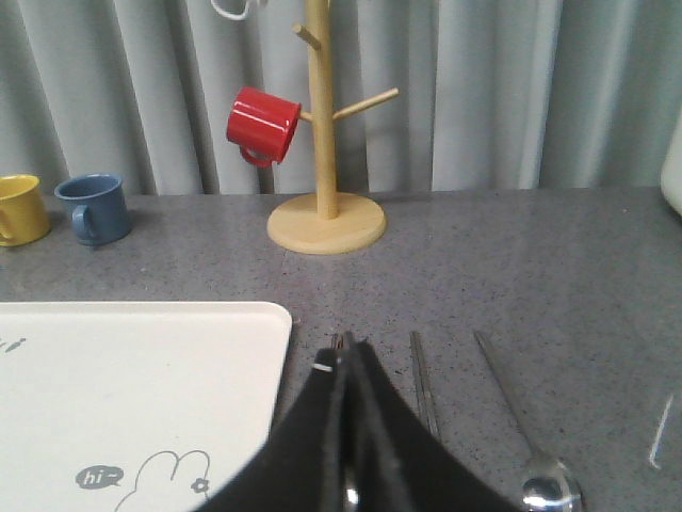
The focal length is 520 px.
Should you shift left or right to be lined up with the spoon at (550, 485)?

Right.

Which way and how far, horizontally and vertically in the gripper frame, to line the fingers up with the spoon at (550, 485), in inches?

Right: 5.3 in and down: 7.8 in.

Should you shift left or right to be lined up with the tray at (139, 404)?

Left.

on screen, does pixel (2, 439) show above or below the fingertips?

Below.

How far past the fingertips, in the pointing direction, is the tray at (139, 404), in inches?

9.6 in.

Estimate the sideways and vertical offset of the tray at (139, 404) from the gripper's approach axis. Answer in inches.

Left: 6.3 in and down: 7.6 in.

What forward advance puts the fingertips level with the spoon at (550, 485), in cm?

17.0 cm.

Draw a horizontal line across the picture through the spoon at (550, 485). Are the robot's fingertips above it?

Yes.

